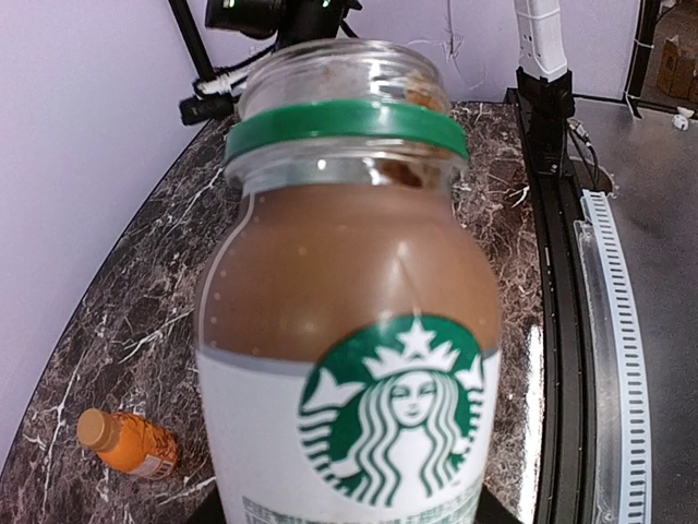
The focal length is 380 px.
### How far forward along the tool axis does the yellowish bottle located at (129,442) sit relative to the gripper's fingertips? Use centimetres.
13.4 cm

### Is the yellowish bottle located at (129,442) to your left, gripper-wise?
Yep

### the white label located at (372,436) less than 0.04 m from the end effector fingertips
Nope

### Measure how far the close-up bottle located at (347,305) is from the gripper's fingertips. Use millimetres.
65 mm

